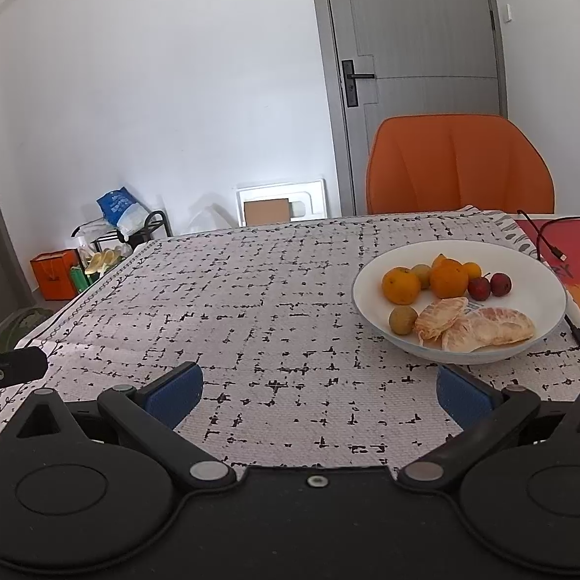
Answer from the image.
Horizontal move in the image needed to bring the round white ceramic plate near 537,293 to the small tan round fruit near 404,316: left.
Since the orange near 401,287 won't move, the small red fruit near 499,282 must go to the left in the image to meet it.
